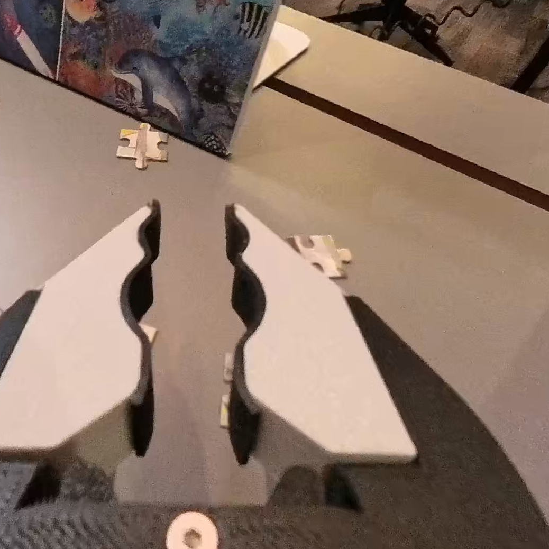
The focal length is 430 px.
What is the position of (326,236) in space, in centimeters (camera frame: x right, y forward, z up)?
(2.8, 27.2, 2.6)

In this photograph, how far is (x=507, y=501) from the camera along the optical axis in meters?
0.067

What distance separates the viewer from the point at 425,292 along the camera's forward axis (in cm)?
26.4

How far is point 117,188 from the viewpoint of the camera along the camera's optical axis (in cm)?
25.2

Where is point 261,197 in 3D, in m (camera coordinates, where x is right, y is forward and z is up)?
(-0.012, 0.279, 0.052)

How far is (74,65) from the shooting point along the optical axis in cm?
29.1

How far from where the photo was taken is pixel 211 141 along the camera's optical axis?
29.0cm

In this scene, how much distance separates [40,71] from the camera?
0.982 ft

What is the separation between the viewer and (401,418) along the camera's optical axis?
0.075 m

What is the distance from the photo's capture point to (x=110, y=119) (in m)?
0.291

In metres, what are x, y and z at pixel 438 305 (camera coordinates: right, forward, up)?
(0.086, 0.260, -0.015)

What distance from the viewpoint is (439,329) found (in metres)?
0.250
